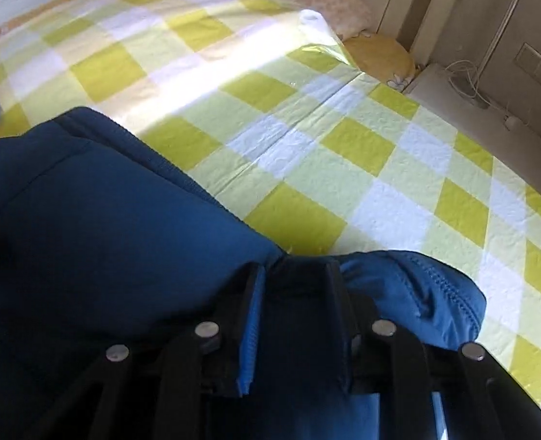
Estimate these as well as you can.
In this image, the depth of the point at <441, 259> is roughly 194 mm.
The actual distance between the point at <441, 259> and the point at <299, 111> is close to 176 mm.
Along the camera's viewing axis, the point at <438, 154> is 258 mm out.
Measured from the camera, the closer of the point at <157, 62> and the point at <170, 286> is the point at <170, 286>.
